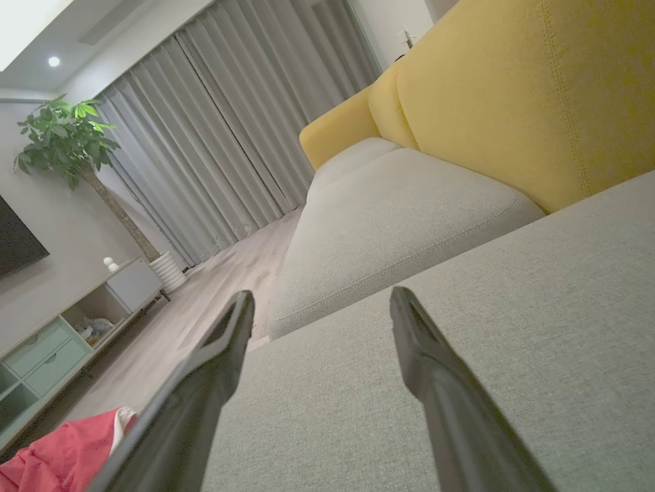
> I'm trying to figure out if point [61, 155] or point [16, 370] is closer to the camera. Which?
Point [16, 370]
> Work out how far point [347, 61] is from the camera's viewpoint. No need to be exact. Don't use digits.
Three hundred thirty-eight centimetres
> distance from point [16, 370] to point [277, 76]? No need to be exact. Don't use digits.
Three hundred fifteen centimetres
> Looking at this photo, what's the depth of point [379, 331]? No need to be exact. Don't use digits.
Thirty-six centimetres
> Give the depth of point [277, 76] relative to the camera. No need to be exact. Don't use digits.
Three hundred forty-three centimetres
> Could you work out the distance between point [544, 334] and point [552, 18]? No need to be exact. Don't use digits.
Forty-two centimetres
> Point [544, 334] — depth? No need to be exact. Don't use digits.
Twenty-six centimetres
